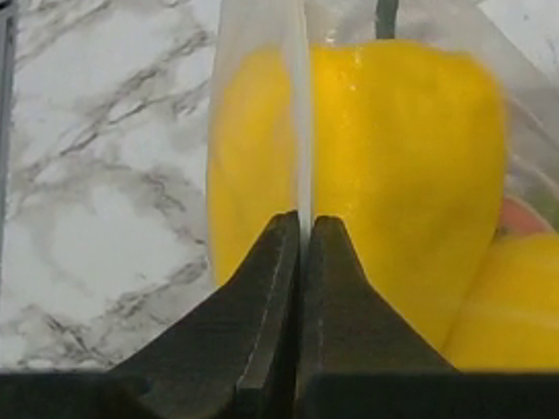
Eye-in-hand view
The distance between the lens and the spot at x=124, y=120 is 0.524 meters.
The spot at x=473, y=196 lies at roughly 0.178 meters from the camera.
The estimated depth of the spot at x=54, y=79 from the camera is 0.569 meters.
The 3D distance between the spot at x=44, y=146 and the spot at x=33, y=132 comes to 0.017 meters.
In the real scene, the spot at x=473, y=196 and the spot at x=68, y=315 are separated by 0.368 meters, point to point.
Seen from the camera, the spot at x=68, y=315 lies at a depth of 0.499 meters.
